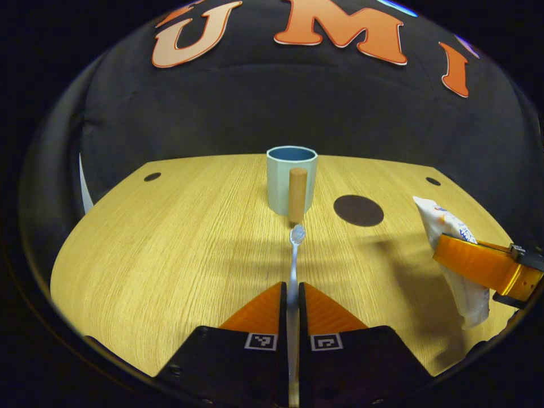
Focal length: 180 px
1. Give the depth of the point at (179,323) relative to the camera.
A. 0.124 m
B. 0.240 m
A
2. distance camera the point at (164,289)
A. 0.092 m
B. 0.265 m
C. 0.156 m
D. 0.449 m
C
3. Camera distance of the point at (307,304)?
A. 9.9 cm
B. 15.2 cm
A
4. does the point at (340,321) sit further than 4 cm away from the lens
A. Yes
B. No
A
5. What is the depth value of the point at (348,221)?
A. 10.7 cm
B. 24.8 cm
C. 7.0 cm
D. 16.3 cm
B
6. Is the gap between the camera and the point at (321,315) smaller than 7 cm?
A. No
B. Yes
A
